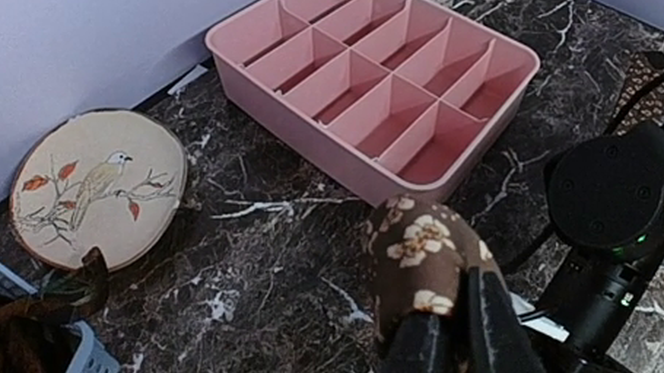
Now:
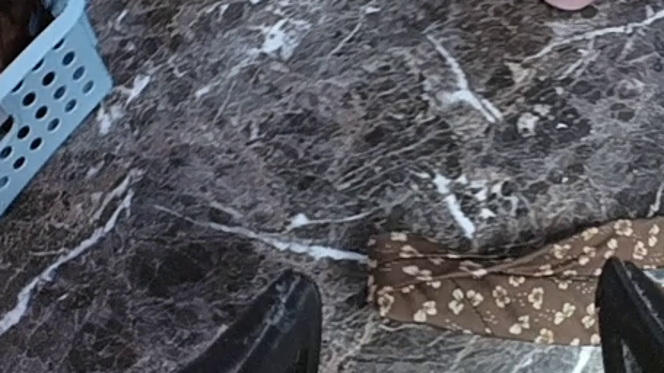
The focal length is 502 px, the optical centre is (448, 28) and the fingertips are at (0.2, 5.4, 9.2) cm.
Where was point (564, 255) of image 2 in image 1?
out of view
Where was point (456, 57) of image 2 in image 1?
[344, 288]
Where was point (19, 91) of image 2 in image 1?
out of view
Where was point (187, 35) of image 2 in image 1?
[158, 318]
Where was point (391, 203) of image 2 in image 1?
out of view
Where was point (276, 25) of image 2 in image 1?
[216, 297]
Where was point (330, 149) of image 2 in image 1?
out of view
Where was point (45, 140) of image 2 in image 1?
out of view
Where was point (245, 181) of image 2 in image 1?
out of view
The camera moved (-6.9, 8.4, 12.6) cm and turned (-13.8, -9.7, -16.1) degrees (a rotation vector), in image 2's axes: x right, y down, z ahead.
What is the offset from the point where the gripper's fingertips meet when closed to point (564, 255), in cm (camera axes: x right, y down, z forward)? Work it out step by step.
Same point in image 1: out of view, so can't triangulate
Depth: about 24.3 cm
Right of the camera: about 6.1 cm
Down from the camera: about 12.1 cm
From the fingertips = (right, down, depth) - fingertips = (6.1, 12.1, 24.3) - (0.2, 5.4, 9.2) = (5.9, 6.7, 15.1) cm
If I closed now, would that point be between the fingertips? no
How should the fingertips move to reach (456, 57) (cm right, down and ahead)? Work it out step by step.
Same point in image 1: (344, 288)
Lens distortion: too large to triangulate
Depth: about 31.4 cm
Right of the camera = (x - centre x) * depth / focal length = (456 - 448) * 31.4 / 502 = 0.5 cm
Down from the camera = (y - centre y) * depth / focal length = (57 - 28) * 31.4 / 502 = 1.8 cm
From the fingertips = (right, down, depth) - fingertips = (0.5, 1.8, 31.4) - (0.2, 5.4, 9.2) = (0.3, -3.6, 22.2) cm
If I closed now, would that point be between the fingertips? no
